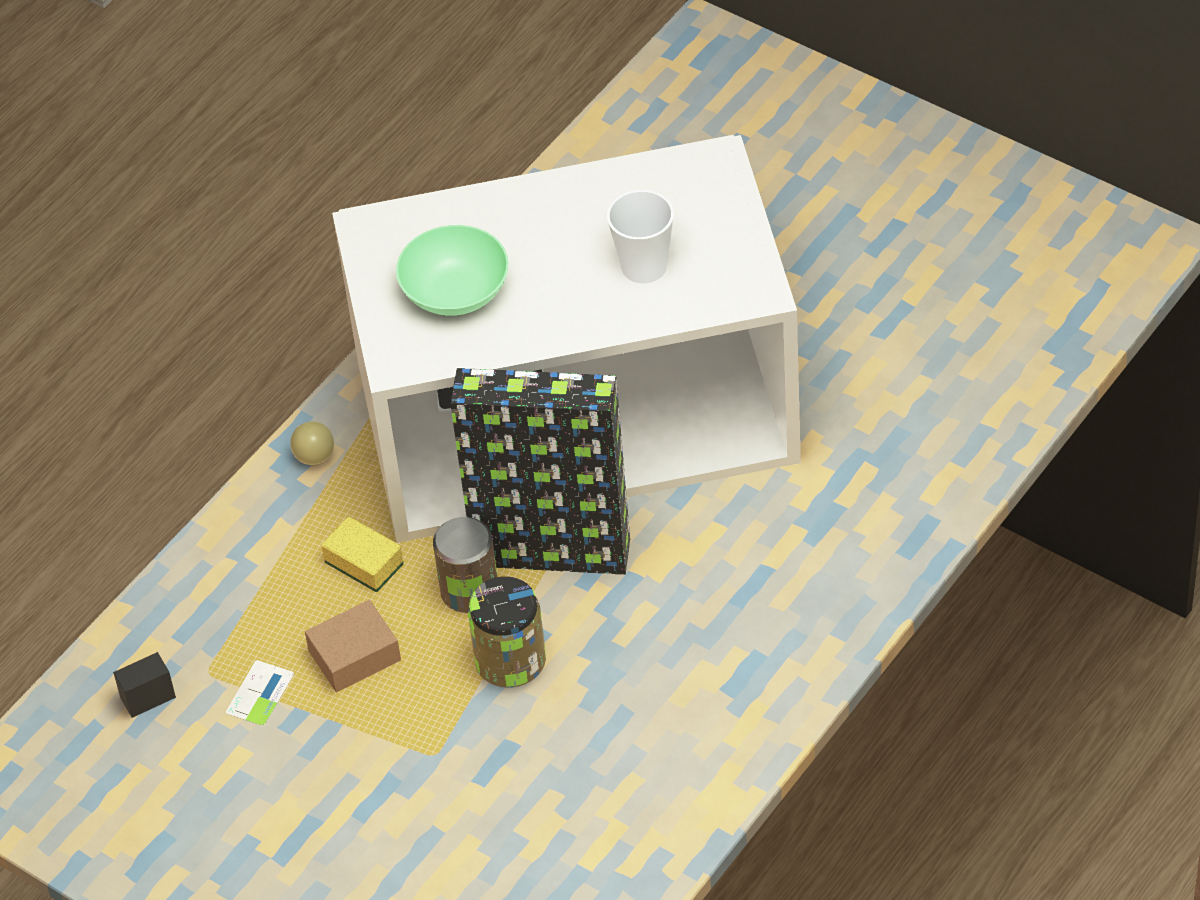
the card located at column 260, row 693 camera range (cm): 451
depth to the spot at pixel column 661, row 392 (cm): 476
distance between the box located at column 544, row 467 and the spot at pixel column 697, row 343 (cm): 45
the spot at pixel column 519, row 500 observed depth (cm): 450
